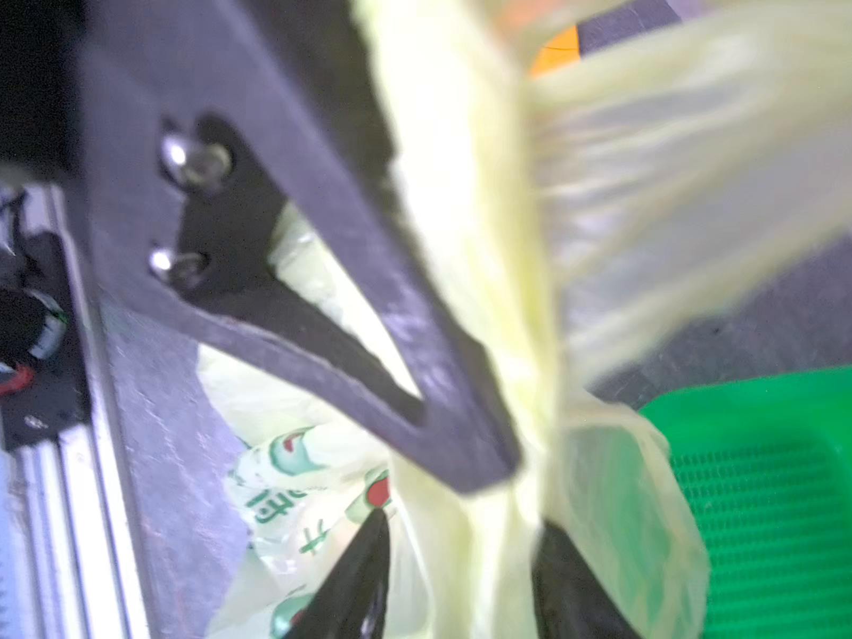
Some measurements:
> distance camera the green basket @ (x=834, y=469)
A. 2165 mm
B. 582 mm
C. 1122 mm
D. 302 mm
D. 302 mm
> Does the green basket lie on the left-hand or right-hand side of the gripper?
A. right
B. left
A. right
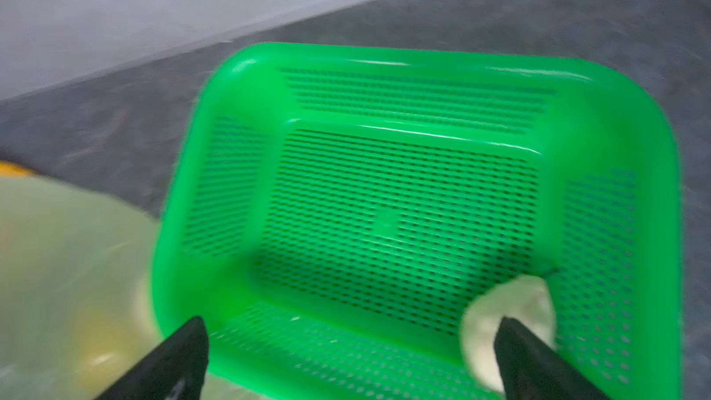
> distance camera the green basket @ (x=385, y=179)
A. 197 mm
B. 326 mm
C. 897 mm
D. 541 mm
B. 326 mm
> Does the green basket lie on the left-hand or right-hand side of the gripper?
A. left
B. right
B. right
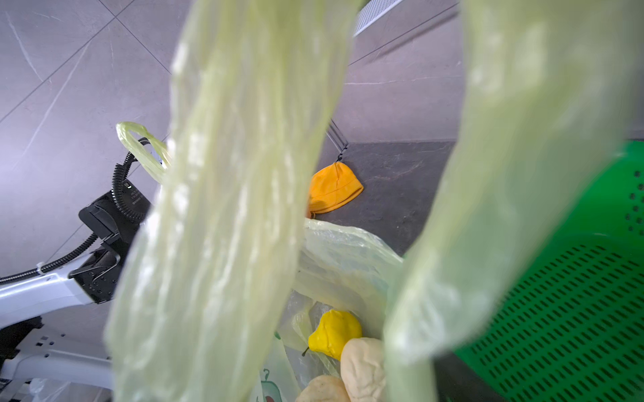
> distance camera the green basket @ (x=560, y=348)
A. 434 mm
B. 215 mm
B. 215 mm
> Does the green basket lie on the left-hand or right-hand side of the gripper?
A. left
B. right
B. right
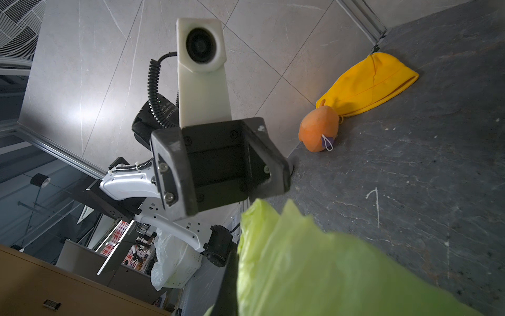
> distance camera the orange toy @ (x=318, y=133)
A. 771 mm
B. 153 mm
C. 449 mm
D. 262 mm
C. 449 mm
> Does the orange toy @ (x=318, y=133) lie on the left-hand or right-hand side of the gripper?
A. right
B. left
A. right
